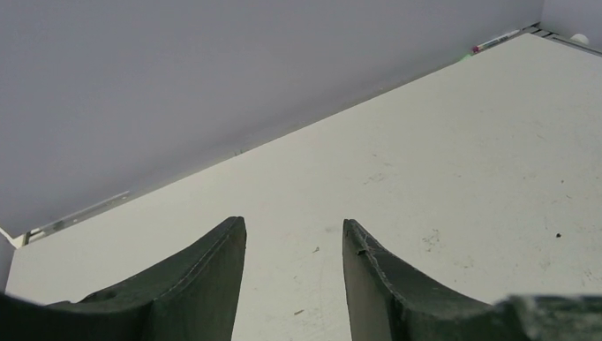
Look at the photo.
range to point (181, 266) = 9 cm
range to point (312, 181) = 63 cm
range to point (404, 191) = 57 cm
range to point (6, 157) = 62 cm
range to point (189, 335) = 8 cm
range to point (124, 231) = 64 cm
